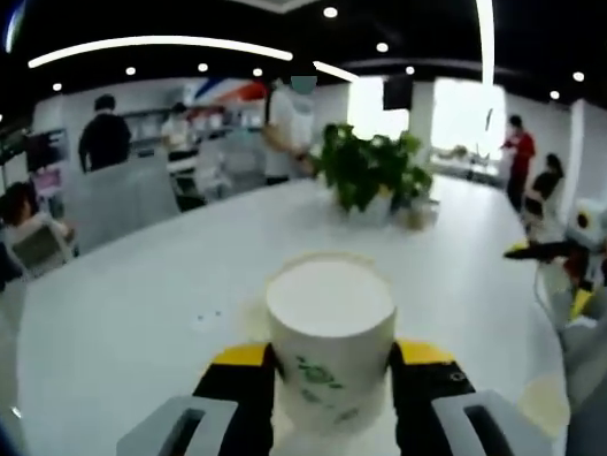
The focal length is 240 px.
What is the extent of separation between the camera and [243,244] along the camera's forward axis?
0.64 meters

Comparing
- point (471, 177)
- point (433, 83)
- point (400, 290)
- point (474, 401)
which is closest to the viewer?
point (474, 401)

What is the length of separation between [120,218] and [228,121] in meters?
3.96

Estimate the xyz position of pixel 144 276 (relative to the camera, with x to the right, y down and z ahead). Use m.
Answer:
(-0.387, 0.111, 0.493)

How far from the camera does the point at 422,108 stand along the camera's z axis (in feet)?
14.30

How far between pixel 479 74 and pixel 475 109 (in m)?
0.83

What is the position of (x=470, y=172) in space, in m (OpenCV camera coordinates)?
(2.043, -0.720, 2.469)

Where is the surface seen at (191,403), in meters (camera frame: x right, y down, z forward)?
(-0.038, 0.055, 0.058)

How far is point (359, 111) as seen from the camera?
531.5 cm

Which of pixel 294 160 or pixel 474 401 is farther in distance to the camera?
pixel 294 160

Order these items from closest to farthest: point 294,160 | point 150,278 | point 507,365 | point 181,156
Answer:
point 507,365
point 150,278
point 294,160
point 181,156

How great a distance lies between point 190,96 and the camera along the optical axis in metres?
4.11

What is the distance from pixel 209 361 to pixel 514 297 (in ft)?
1.95

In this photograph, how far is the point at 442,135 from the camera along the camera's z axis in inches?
167.05

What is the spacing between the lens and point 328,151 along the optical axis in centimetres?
71.1

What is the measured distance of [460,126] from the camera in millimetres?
3907

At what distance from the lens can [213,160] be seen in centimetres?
240.4

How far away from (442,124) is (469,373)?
5.27 meters

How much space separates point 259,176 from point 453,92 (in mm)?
4459

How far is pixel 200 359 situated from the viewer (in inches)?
11.71

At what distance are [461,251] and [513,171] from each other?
3.08 m

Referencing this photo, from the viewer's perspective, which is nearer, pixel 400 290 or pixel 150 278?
pixel 400 290

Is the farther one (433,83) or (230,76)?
(230,76)
